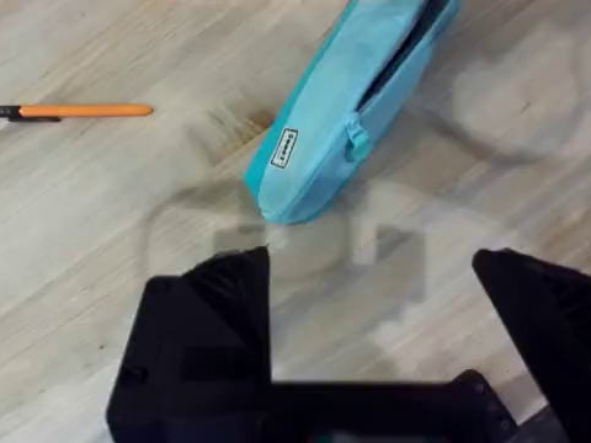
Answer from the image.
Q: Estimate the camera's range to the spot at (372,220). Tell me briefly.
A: The spot at (372,220) sits about 42 cm away.
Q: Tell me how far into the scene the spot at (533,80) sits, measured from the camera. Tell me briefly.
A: Roughly 43 cm from the viewpoint.
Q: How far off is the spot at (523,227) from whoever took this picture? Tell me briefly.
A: It's 43 cm away.
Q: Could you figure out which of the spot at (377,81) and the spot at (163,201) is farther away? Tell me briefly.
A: The spot at (163,201) is deeper.
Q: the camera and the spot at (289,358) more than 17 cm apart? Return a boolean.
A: true
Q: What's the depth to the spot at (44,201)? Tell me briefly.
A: 39 cm.
